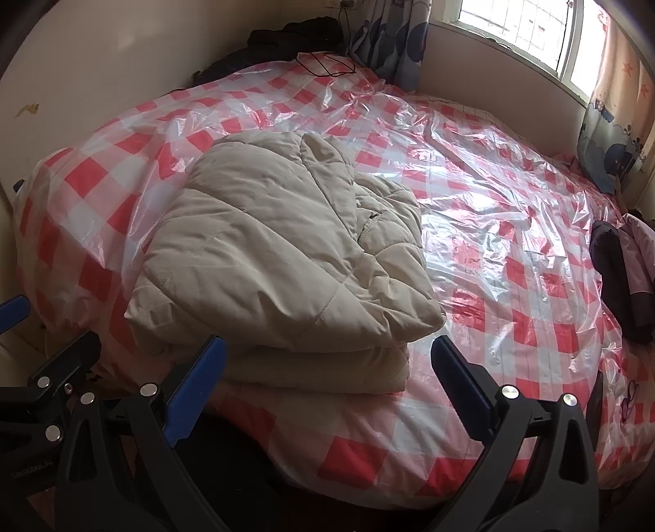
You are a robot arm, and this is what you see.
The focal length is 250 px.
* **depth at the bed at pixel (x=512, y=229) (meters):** 0.43
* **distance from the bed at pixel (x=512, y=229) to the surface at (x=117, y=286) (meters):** 0.68
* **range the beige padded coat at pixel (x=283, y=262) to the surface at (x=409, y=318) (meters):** 0.10
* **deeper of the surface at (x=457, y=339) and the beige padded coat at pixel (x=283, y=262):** surface at (x=457, y=339)
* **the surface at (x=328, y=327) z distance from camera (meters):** 0.16
